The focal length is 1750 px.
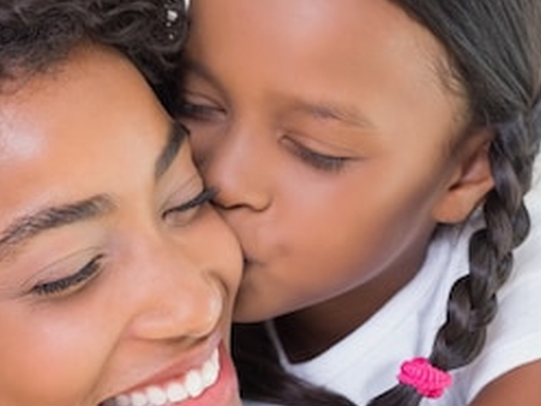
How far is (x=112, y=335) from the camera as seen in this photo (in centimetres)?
128

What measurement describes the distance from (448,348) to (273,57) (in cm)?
33

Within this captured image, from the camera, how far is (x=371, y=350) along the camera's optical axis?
1.72 m

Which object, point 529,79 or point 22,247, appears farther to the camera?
point 529,79

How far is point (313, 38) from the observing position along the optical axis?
1.49 m

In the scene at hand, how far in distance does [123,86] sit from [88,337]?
0.20 metres

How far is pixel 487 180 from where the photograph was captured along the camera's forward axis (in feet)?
5.43

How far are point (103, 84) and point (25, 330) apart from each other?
0.20 m

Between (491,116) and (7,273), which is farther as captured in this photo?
(491,116)

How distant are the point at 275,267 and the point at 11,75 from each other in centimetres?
34

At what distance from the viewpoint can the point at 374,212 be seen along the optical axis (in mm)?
1563

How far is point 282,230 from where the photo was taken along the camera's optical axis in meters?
1.51

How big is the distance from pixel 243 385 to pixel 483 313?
266mm

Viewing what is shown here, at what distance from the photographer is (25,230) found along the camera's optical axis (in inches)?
50.2

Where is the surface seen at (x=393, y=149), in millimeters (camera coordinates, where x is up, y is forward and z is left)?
(47, 1542, -108)

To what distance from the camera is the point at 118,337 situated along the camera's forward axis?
128 centimetres

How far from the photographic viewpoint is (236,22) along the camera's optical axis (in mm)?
1512

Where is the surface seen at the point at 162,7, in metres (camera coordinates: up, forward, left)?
(0.16, 1.47, 0.09)

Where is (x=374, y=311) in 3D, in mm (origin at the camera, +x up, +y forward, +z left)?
(-107, 1751, -103)

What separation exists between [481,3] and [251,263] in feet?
1.02

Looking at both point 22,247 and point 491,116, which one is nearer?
point 22,247
